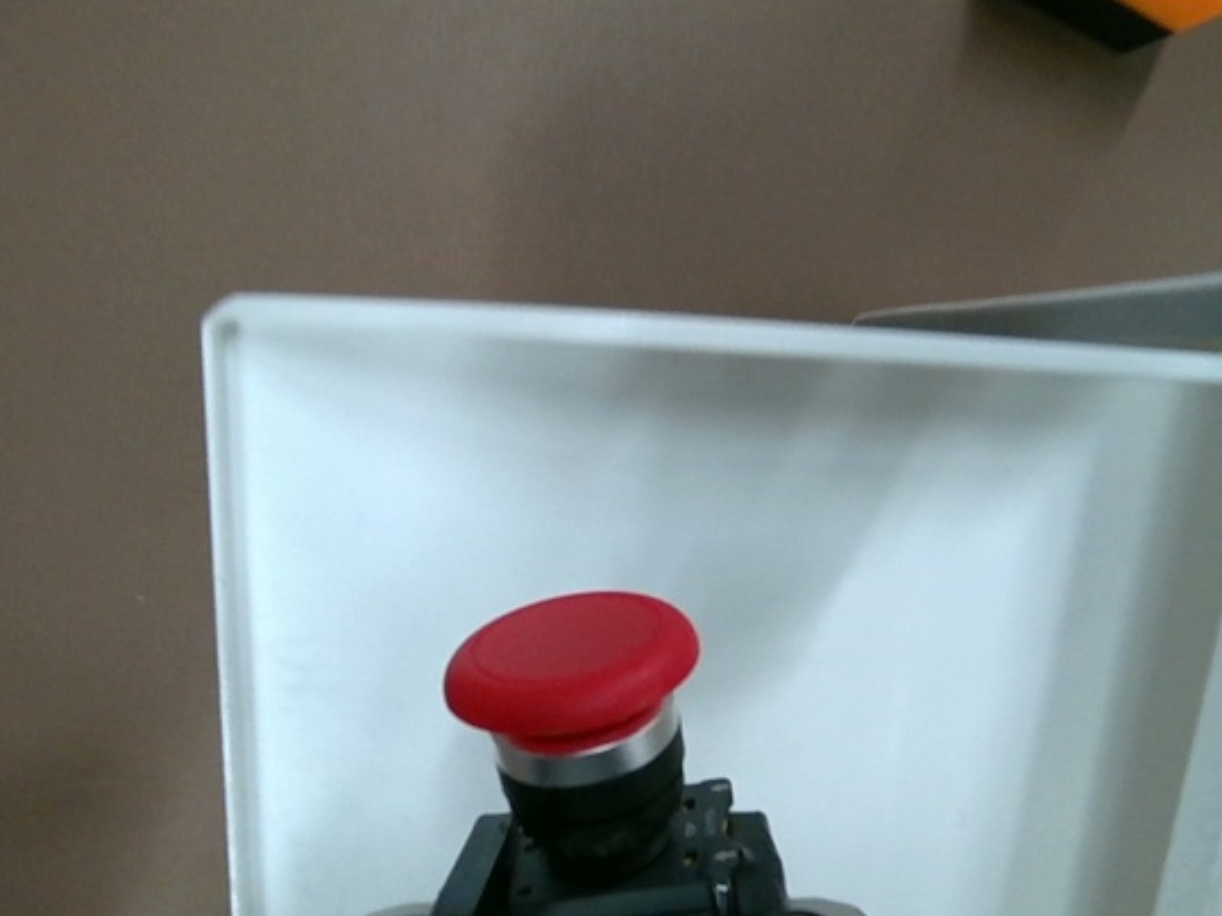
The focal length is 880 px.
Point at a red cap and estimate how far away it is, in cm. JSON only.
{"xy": [570, 672], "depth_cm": 12.9}
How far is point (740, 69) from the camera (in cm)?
33.2
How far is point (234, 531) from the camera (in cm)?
19.6
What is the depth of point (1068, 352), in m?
0.191
